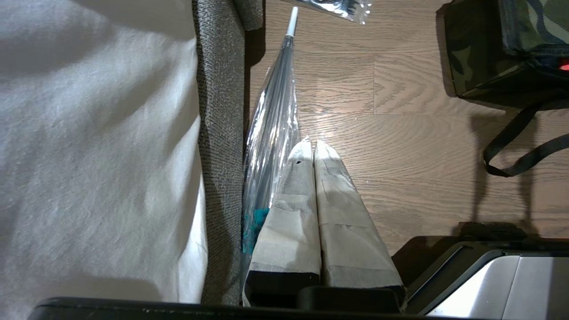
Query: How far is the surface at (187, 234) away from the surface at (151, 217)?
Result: ~5.8cm
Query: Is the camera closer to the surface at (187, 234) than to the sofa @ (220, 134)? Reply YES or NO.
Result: YES
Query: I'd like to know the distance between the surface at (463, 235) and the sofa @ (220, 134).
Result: ~52.3cm
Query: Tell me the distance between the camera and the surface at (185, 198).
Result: ~23.8cm
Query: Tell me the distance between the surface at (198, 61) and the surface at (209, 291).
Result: ~24.5cm
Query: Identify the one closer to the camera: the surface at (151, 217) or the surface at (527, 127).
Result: the surface at (151, 217)
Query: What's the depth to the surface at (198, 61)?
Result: ~29.3cm
